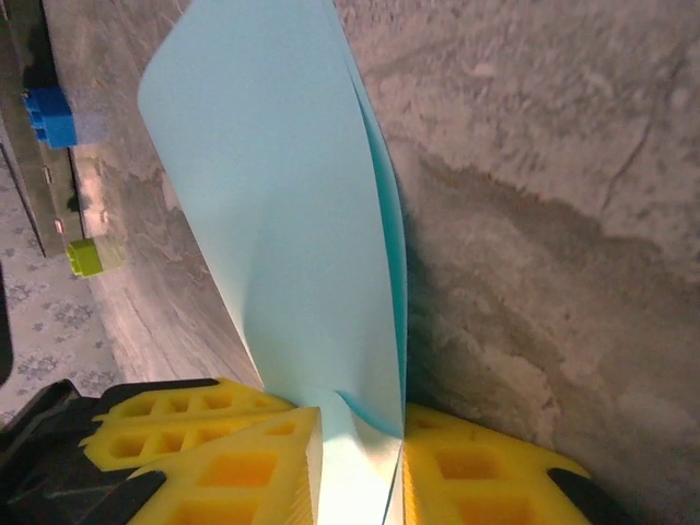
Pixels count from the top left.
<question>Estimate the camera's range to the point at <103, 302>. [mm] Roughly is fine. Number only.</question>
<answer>547</answer>
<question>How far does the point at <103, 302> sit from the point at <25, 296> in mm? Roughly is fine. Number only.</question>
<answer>164</answer>
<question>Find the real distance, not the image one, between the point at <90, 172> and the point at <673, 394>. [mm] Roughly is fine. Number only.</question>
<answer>384</answer>
